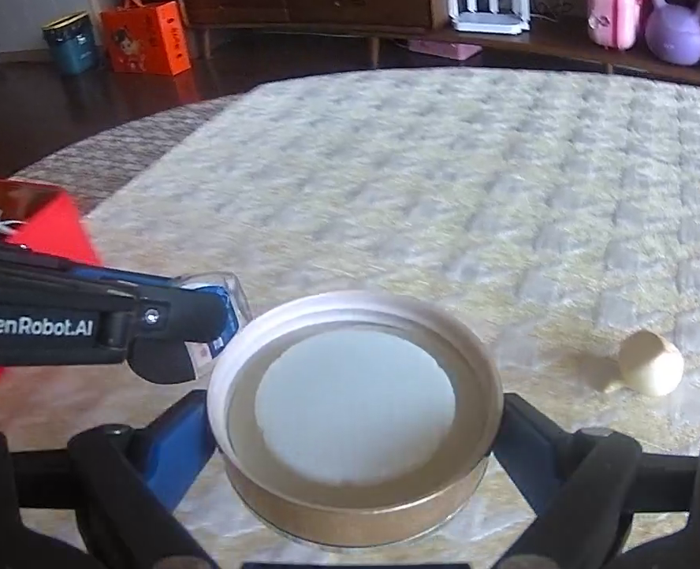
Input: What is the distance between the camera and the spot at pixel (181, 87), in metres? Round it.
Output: 2.13
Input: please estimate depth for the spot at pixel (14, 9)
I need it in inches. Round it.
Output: 118
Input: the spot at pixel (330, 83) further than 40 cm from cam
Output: Yes.
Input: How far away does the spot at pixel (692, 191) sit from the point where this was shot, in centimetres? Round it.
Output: 34
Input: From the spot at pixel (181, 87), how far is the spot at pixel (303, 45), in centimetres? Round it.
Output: 51
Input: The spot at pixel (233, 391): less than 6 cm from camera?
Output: No.
